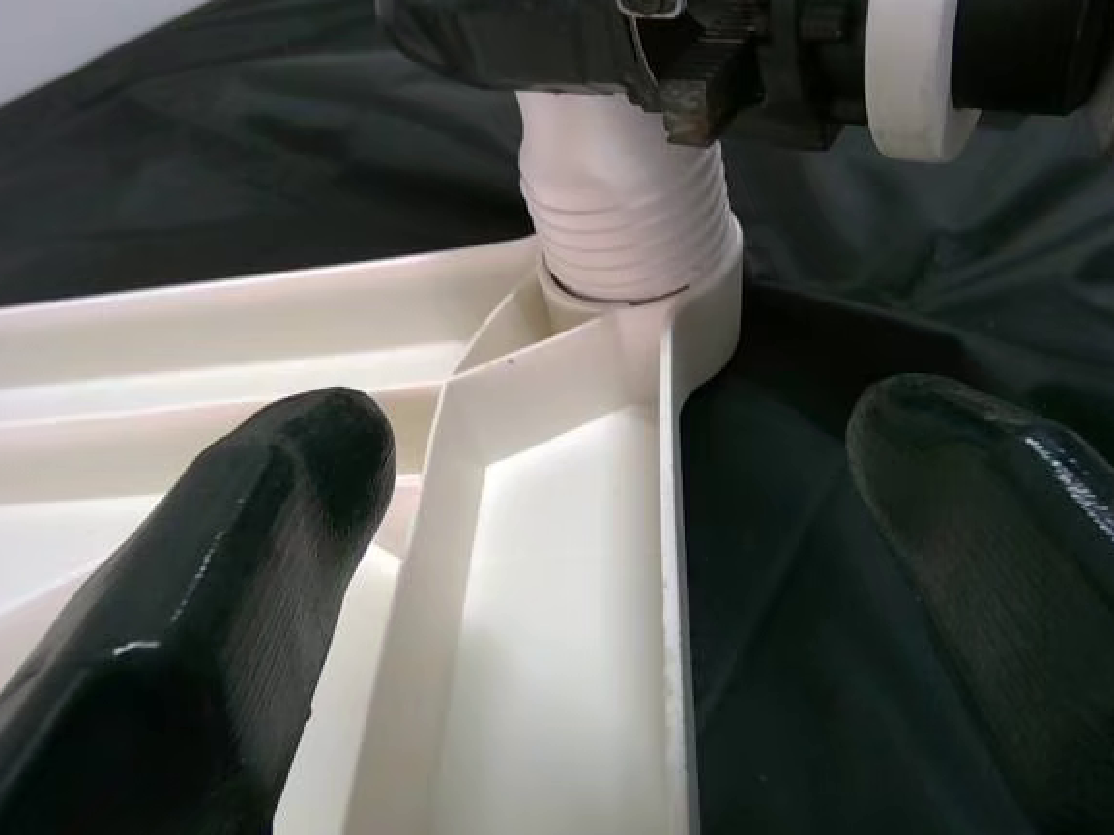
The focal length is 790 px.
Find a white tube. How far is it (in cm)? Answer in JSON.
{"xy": [631, 215], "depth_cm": 20.1}
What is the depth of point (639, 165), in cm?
19.3
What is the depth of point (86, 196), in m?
0.418
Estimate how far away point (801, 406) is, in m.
0.220
